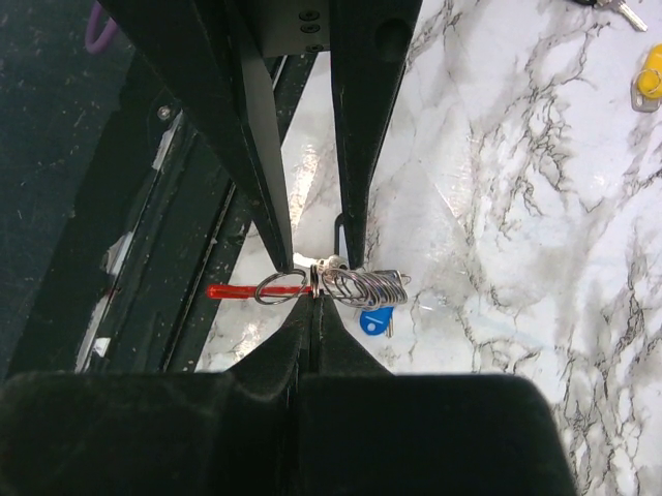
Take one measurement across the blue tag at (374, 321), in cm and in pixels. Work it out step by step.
True span ≈ 2.4 cm
Edges: (360, 324), (390, 319)
Span in the image = √((390 − 360)² + (324 − 319)²) = 30 px
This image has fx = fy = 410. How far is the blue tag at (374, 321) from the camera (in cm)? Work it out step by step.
Distance = focal length × true span ÷ span in the image = 410 × 2.4 ÷ 30 = 32.8 cm
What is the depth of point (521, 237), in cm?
31.8
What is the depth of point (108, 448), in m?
0.031
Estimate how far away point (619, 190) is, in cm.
31.6
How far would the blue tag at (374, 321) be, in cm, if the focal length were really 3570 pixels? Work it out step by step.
Distance = focal length × true span ÷ span in the image = 3570 × 2.4 ÷ 30 = 285.6 cm
